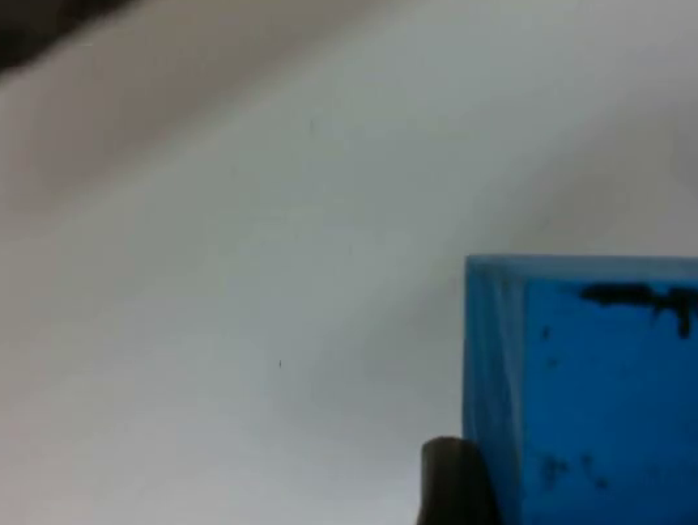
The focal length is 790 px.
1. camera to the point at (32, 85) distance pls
about 33.0 centimeters
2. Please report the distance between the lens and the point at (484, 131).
about 33.2 centimeters
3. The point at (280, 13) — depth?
about 33.6 centimeters
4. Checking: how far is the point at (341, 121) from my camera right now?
about 33.1 centimeters
